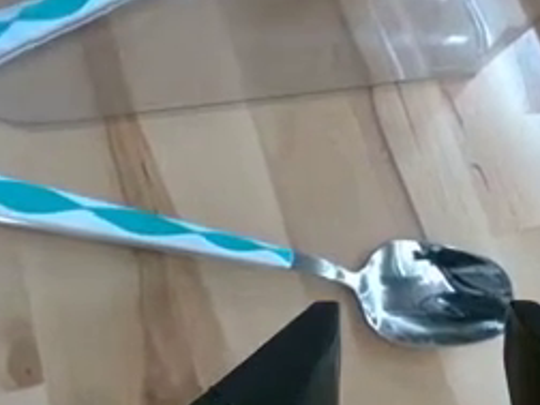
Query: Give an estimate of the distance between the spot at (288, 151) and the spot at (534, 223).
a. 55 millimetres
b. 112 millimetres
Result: b
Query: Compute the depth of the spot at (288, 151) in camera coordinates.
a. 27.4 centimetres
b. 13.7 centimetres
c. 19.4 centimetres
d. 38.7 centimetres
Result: a
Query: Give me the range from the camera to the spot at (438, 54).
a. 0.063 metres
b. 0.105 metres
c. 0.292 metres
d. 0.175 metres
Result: c
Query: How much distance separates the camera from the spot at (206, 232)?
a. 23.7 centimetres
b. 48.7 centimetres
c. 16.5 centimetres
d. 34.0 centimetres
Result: a
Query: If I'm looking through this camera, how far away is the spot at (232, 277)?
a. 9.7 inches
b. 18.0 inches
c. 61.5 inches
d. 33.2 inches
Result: a
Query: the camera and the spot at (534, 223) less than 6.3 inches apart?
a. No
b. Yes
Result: a
